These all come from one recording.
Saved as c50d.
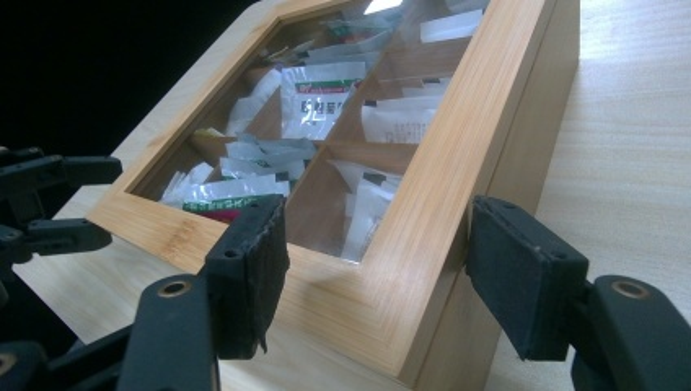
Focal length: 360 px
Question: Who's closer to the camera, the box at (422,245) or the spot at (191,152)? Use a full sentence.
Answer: Of the two, the box at (422,245) and the spot at (191,152), the one nearest the camera is the box at (422,245).

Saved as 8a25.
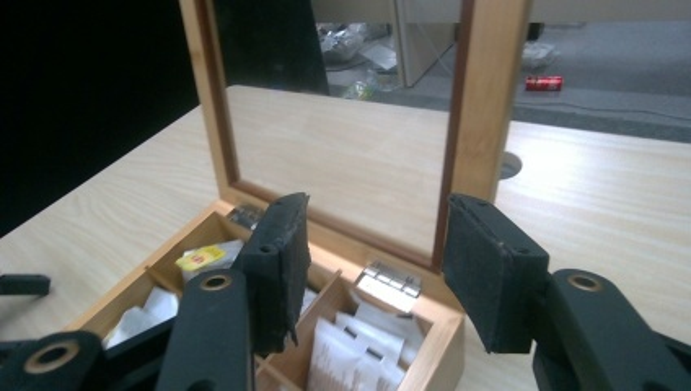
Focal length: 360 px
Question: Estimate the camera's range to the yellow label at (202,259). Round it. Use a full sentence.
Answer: The yellow label at (202,259) lies at roughly 27 cm from the camera.

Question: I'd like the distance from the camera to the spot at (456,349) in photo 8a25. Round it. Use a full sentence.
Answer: The spot at (456,349) in photo 8a25 has a depth from the camera of 20 cm.

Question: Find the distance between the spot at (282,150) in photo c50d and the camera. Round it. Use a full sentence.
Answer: Looking through the camera, the spot at (282,150) in photo c50d is about 18 cm away.

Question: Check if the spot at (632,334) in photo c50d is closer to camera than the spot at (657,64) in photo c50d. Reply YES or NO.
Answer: YES

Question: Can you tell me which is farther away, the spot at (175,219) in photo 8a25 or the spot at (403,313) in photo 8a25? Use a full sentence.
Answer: Comparing the spot at (175,219) in photo 8a25 with the spot at (403,313) in photo 8a25, the object at greater depth is the spot at (175,219) in photo 8a25.

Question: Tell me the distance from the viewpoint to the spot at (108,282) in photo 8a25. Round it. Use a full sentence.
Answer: From the lens, the spot at (108,282) in photo 8a25 is about 38 cm away.

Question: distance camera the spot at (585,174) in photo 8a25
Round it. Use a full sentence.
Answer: The camera is separated from the spot at (585,174) in photo 8a25 by 34 cm.

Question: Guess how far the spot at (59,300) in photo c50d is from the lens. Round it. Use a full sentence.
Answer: Along the camera's viewing axis, the spot at (59,300) in photo c50d is 35 cm out.

